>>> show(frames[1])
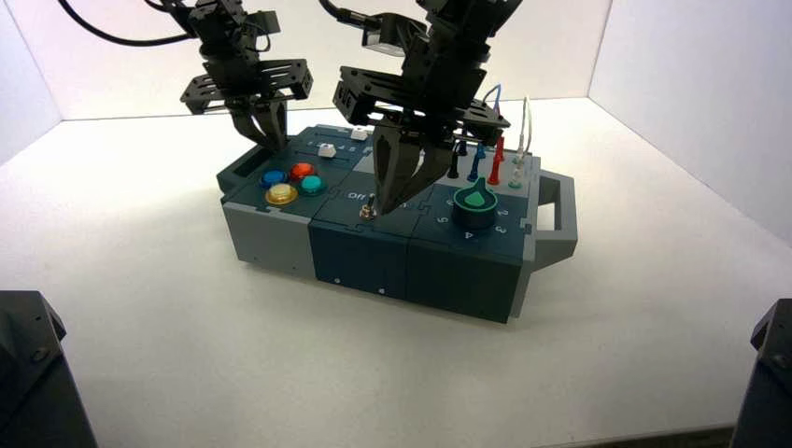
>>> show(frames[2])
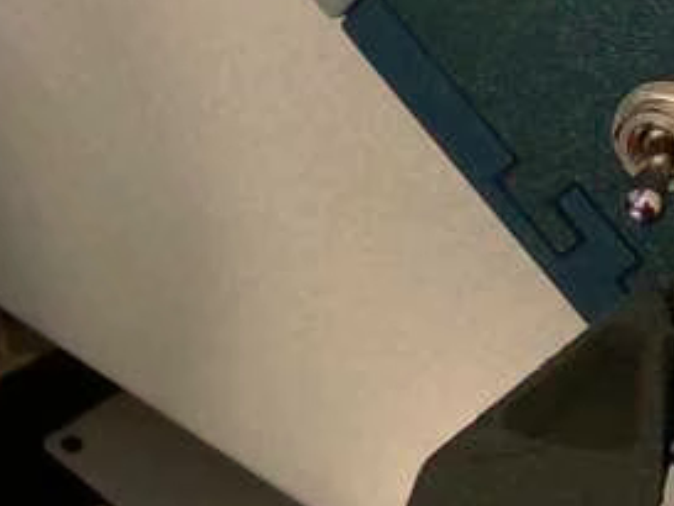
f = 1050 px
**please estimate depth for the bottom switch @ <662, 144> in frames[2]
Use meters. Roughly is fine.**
0.15 m

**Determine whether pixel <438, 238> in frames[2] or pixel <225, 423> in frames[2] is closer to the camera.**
pixel <438, 238> in frames[2]

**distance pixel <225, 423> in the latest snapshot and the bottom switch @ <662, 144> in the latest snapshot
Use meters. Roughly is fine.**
0.22 m

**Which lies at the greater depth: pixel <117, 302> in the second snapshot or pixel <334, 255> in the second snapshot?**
pixel <117, 302> in the second snapshot

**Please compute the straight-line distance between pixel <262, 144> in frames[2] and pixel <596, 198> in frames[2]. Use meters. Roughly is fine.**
0.15 m

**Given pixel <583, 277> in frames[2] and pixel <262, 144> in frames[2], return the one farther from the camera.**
pixel <262, 144> in frames[2]

